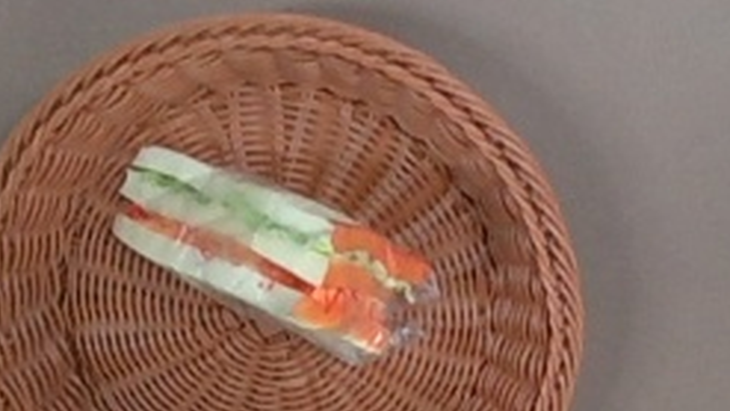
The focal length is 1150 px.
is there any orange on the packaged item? Yes, there is orange at its right end.
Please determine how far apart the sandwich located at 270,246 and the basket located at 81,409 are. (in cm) Approx. 13.7 centimeters.
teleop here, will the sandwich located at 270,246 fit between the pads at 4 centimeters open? Nope.
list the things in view wrapped sandwich, wicker basket, grey surface
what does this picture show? A sandwich in clear wrapping lies in a round brown wicker basket on a plain grey surface.
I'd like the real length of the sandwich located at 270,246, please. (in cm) Approx. 14.7 centimeters.
